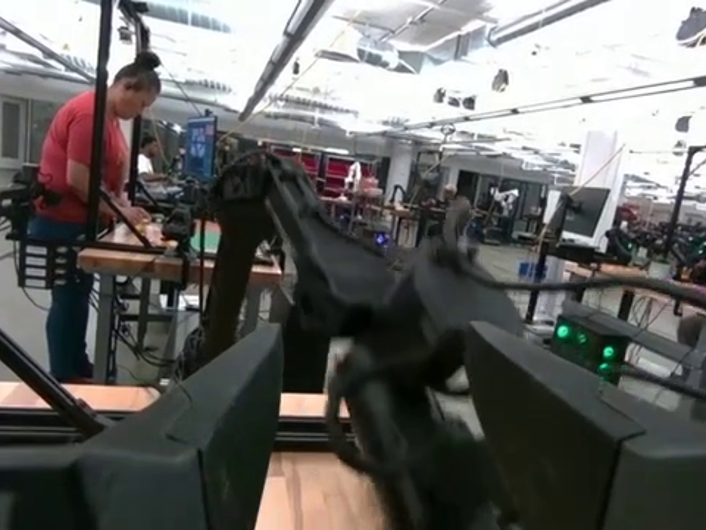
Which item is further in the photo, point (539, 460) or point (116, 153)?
point (116, 153)

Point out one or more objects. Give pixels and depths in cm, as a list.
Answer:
- person [65,149]: 188.3 cm

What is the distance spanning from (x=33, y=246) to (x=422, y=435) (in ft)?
6.748

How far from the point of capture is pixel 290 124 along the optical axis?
18.004 feet

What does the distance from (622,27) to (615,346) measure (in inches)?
107.52

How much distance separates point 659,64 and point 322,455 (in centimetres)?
502.5

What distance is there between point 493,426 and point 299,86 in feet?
18.655

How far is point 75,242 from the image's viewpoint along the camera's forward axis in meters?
1.911

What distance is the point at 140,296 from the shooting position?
304.6 centimetres

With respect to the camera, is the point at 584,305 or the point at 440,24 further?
the point at 440,24

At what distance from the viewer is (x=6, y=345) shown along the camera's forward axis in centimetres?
59.2

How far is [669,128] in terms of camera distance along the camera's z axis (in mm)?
4555

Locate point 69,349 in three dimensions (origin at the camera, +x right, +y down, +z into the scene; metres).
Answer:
(-1.317, 0.393, 2.158)

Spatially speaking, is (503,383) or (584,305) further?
(584,305)

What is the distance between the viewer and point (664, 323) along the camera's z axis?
3562 mm

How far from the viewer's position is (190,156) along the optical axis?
3.183 meters

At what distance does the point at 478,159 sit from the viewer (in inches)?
229.57

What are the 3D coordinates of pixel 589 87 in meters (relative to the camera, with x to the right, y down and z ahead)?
(2.393, -1.799, 4.861)
